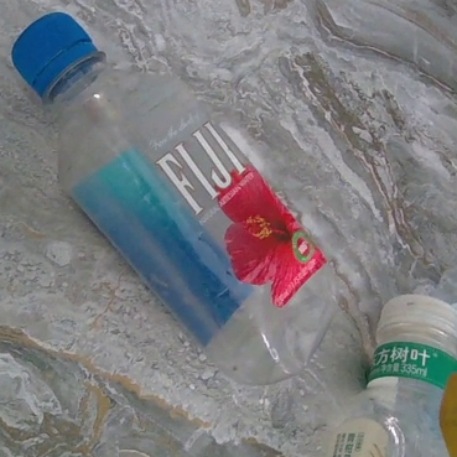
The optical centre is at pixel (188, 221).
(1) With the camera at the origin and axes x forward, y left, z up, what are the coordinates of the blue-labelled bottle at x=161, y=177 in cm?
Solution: 17.0, 0.9, 1.5
